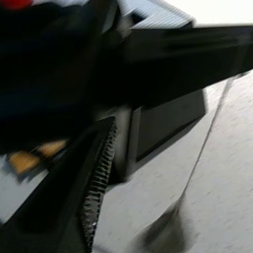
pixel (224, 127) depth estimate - 19.1 inches.
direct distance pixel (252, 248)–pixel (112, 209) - 7.2 inches.
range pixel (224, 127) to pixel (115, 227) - 8.0 inches.
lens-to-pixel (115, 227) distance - 17.0 inches.
